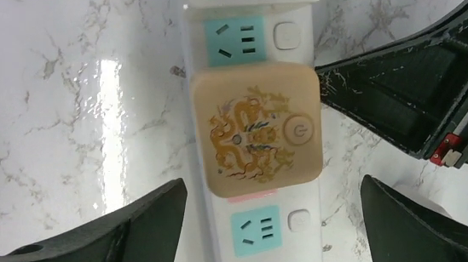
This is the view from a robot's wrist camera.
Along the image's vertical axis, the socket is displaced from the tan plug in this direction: down.
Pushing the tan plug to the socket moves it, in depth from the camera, farther
